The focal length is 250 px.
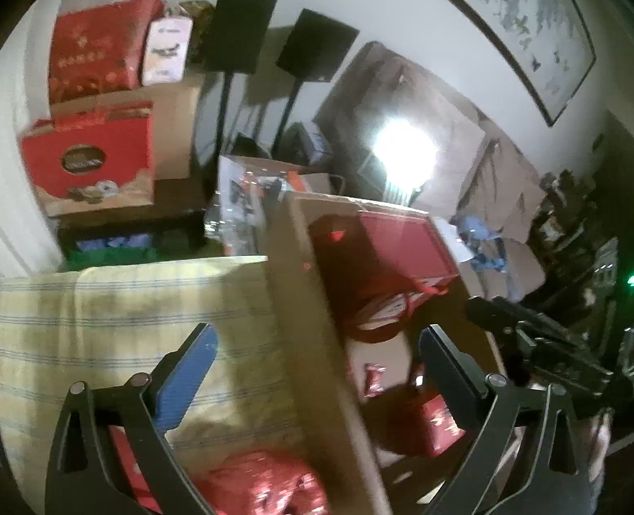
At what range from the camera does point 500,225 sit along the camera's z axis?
3.827 ft

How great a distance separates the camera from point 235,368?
0.240 m

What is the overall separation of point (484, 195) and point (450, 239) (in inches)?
20.85

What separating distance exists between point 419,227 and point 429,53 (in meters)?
0.872

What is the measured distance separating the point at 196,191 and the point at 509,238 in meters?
1.704

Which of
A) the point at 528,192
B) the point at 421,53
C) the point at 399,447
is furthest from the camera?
the point at 528,192

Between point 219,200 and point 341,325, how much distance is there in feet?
1.226

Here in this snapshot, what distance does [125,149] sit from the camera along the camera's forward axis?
35.2cm

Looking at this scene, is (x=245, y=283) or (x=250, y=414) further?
(x=245, y=283)

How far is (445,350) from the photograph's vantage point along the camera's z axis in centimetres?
8.5

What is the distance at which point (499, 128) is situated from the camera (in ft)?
3.031

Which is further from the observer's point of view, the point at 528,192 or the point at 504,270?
the point at 528,192

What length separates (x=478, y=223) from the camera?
0.972m

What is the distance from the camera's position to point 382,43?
2.097ft

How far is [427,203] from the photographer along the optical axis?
0.875 meters

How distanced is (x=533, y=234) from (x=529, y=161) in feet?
1.977

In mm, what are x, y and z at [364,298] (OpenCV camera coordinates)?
(47, 40, 245)

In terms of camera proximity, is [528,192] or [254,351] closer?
[254,351]

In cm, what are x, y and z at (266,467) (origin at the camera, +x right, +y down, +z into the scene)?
(-3.7, 15.5, 13.8)

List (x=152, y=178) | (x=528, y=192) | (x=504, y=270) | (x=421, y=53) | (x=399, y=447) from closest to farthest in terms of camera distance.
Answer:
(x=399, y=447) < (x=152, y=178) < (x=421, y=53) < (x=504, y=270) < (x=528, y=192)

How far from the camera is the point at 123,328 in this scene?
208 millimetres

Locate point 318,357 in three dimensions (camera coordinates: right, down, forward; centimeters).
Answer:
(0.1, 7.8, 19.0)

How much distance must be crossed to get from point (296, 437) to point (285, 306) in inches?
5.63
